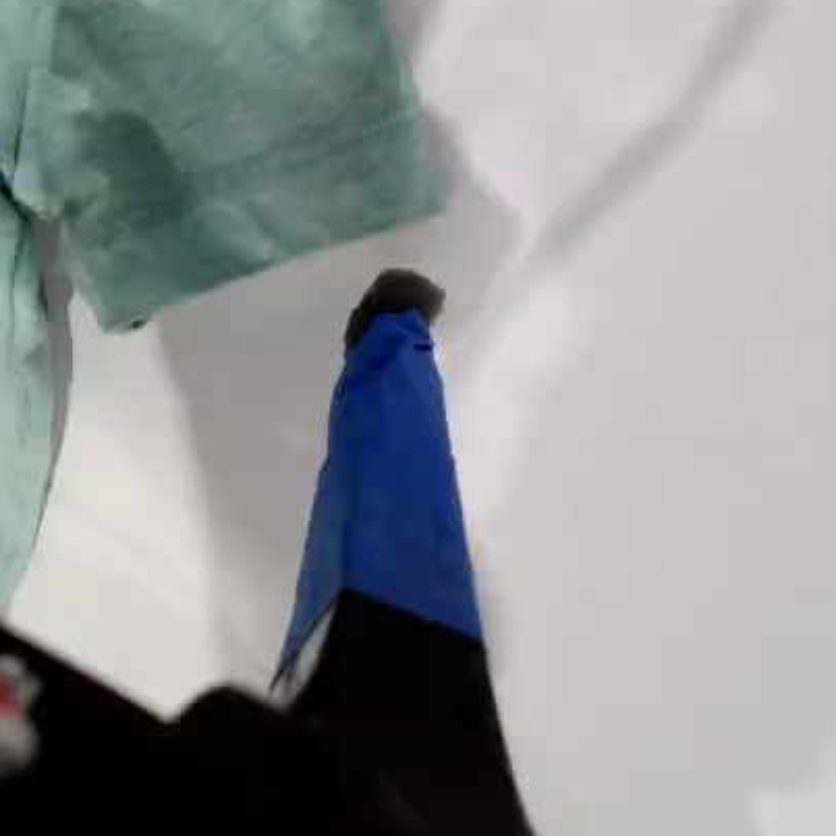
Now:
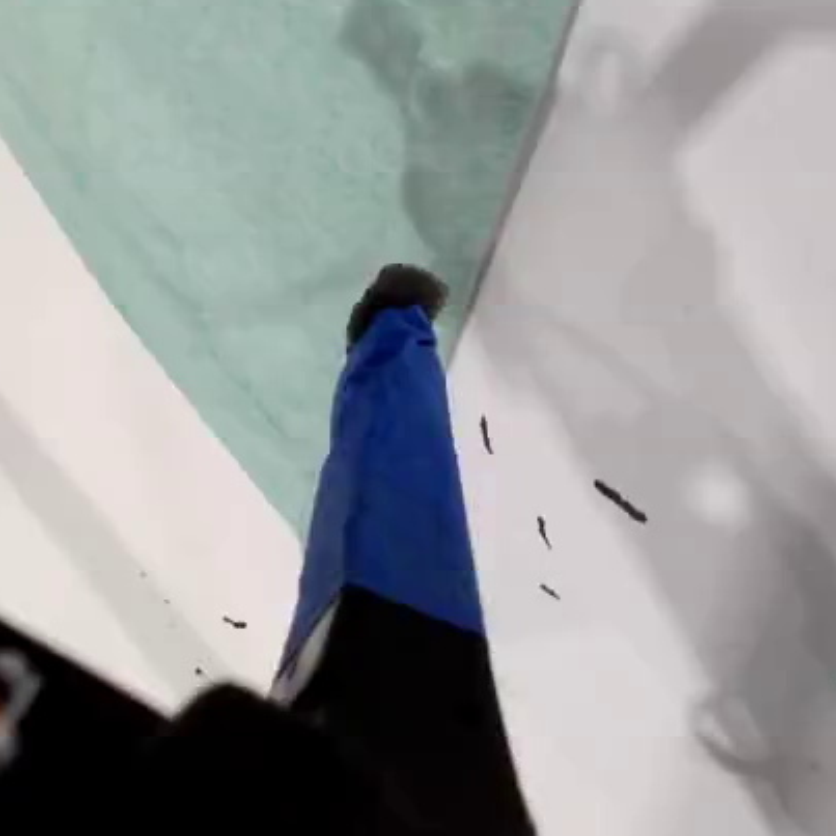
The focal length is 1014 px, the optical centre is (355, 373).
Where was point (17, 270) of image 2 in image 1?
out of view
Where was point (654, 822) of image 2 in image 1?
out of view
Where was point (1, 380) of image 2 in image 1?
out of view
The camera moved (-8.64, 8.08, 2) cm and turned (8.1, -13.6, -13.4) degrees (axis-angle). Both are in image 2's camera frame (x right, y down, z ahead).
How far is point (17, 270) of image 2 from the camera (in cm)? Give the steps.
Match in image 1: out of view, so can't triangulate
Estimated depth: about 39.3 cm
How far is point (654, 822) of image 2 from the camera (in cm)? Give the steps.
Match in image 1: out of view, so can't triangulate
Estimated depth: about 28.6 cm
